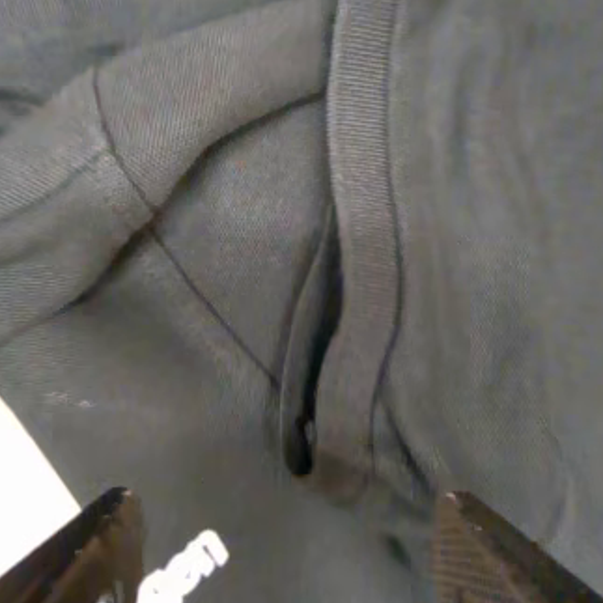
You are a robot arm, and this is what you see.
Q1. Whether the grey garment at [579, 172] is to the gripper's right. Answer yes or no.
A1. yes

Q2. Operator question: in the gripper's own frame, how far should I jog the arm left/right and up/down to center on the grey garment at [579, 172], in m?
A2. You'd move 0.086 metres to the right and 0.032 metres up.

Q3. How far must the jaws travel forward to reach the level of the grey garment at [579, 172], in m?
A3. 0.106 metres more.

